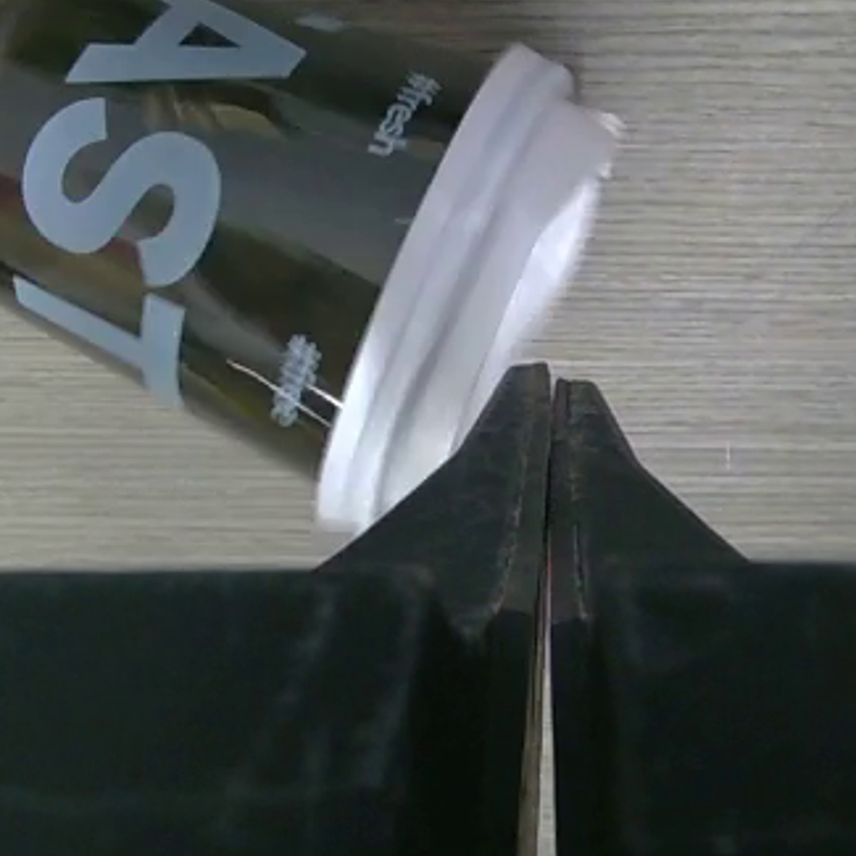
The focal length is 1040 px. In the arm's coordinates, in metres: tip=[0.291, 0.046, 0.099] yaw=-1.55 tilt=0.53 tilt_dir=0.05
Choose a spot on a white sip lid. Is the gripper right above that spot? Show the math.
White sip lid: at (501, 225)
Spot straight below the gripper: (562, 226)
Error right in the image ≈ -0.006 m
Error up in the image ≈ 0.024 m
Image right, in the arm's axes = (cos(yaw), sin(yaw)) = (cos(-1.55), sin(-1.55)) = (0.021, -1.000)
Image up, in the arm's axes = (-sin(yaw), cos(yaw)) = (1.000, 0.021)
Move = error right * image right + error up * image up = -0.006 * (0.021, -1.000) + 0.024 * (1.000, 0.021) = (0.024, 0.007) m
Goal = tip + move = (0.291, 0.046) + (0.024, 0.007) = (0.315, 0.053) m
Length of the move = sqrt(0.024^2 + 0.007^2) = 0.025 m
Lined up (within 0.02 m)? 0.025 >= 0.02, so no
